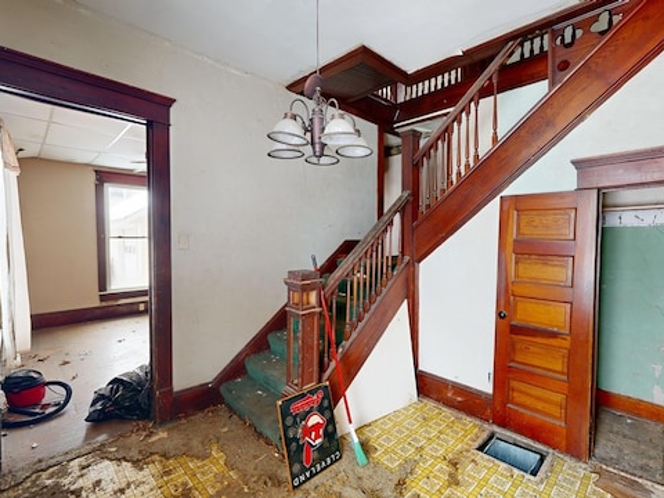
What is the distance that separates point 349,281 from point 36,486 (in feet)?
7.77

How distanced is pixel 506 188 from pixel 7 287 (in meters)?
5.17

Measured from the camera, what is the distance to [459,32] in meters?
2.54

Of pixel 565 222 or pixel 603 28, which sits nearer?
pixel 565 222

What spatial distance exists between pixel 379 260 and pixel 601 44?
2.21 m

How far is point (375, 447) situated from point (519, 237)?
1956 mm

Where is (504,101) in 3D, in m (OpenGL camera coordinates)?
(1.82, 1.54, -3.14)

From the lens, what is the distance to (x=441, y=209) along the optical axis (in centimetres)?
284

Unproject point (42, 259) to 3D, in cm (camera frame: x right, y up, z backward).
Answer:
(-475, -17, -580)

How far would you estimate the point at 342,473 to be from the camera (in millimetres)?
2093

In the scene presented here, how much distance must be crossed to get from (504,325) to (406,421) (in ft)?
3.81

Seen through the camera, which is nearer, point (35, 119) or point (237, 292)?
point (237, 292)

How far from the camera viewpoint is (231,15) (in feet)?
7.96

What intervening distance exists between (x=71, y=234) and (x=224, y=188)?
458 centimetres

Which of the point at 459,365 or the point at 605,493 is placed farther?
the point at 459,365

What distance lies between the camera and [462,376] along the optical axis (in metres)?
2.73

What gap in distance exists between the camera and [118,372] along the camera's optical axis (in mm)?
3874

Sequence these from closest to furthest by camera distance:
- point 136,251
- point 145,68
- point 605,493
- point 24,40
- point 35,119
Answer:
point 605,493 < point 24,40 < point 145,68 < point 35,119 < point 136,251

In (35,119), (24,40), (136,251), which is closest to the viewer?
(24,40)

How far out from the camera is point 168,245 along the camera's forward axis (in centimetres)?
284

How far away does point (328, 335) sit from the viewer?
2513 mm

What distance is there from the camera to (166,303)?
9.34 ft

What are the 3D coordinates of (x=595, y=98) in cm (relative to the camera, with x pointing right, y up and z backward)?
(184, 105, -202)
